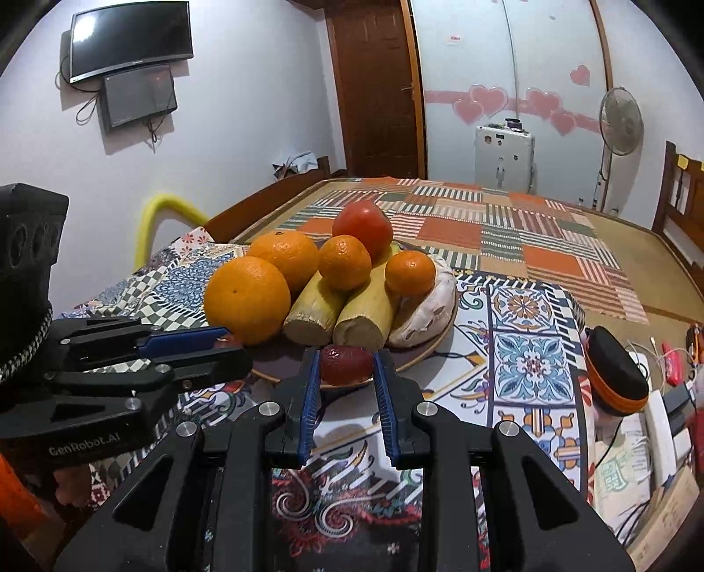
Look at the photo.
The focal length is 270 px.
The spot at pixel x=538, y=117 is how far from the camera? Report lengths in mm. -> about 1222 millimeters
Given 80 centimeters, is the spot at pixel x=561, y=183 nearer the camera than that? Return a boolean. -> false
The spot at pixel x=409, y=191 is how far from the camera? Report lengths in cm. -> about 106.1 centimeters
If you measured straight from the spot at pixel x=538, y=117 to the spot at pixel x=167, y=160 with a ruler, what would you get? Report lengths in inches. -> about 91.7 inches
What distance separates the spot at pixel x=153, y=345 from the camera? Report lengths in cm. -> about 12.7 centimeters
